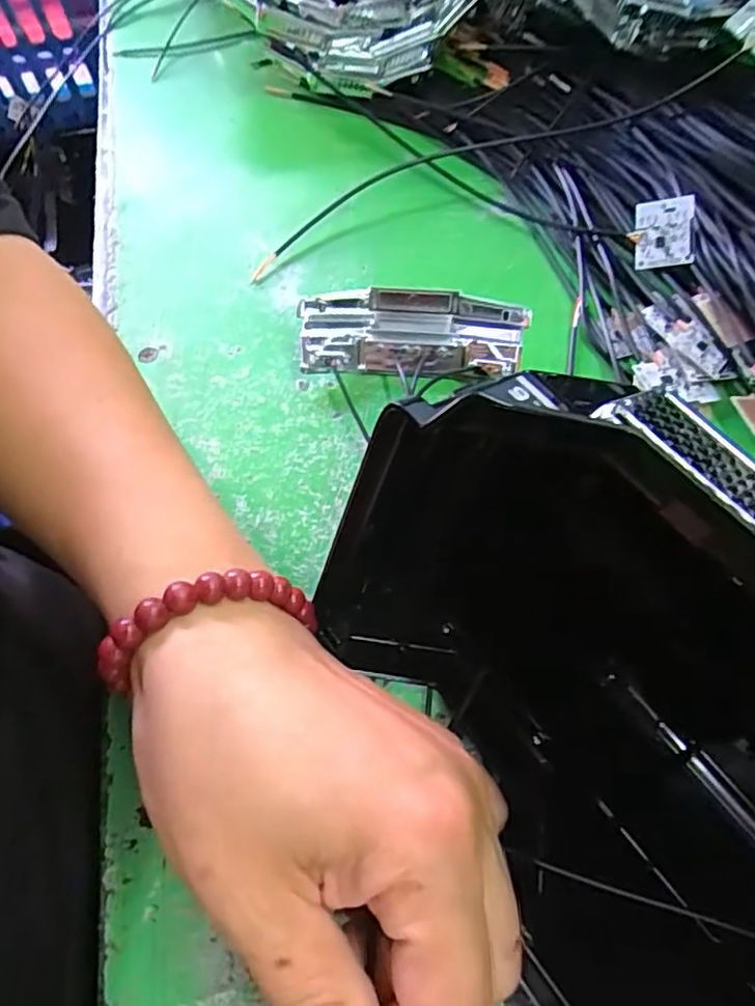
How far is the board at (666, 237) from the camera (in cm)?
30.7
